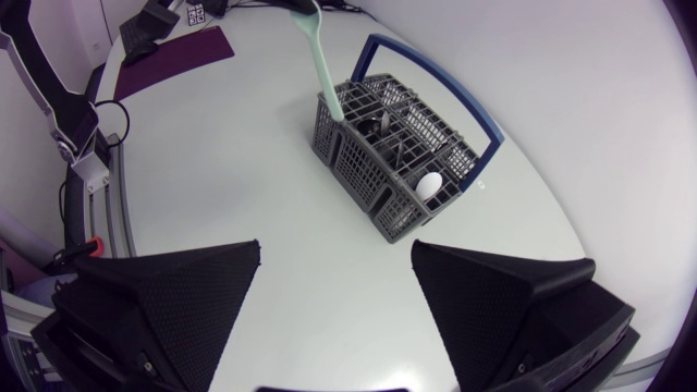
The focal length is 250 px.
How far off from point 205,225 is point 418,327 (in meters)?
0.338

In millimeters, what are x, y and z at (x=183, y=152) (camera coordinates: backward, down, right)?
(-369, -53, -269)

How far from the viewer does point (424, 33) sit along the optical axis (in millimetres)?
678

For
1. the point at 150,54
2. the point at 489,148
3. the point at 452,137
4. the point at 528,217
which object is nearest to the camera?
the point at 489,148

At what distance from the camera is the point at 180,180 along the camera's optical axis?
343mm

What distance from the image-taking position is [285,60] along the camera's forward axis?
55.2 cm

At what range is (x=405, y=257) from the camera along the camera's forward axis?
35.0cm

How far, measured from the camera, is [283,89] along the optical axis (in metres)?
0.490

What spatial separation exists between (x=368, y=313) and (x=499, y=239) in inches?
11.60

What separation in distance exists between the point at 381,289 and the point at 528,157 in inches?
23.21

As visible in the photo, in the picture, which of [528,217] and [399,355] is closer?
[399,355]

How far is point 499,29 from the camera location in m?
0.466

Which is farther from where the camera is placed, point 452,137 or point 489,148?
point 452,137

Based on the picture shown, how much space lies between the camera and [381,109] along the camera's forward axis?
326 mm

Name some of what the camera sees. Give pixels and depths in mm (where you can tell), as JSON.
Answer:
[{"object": "basket", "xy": [403, 152], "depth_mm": 292}, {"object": "green utensil", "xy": [321, 70]}]

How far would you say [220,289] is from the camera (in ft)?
0.232

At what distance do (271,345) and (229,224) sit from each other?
17.7cm

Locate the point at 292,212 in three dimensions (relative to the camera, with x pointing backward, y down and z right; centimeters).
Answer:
(-35.5, 4.3, -6.7)
